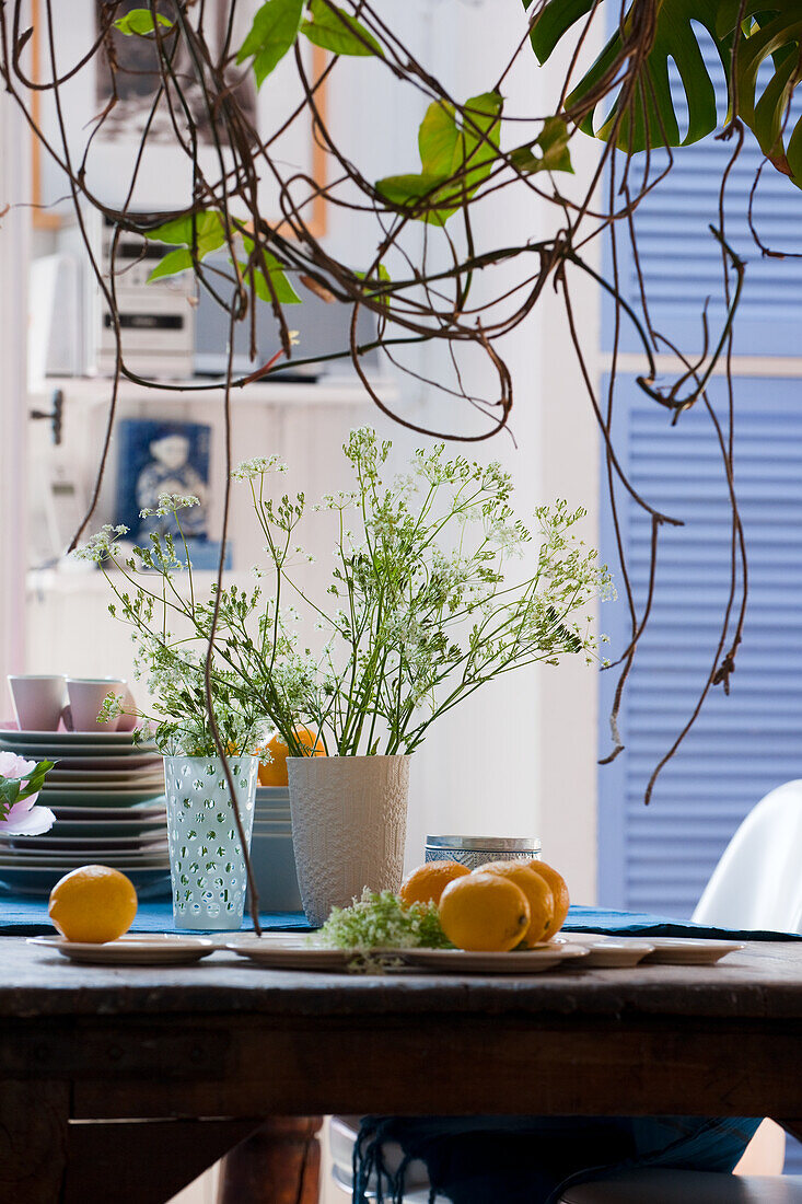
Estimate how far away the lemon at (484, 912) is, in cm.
281.8
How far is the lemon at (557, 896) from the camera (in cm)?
291.9
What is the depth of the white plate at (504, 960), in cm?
281.0
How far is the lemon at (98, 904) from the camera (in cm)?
286.6
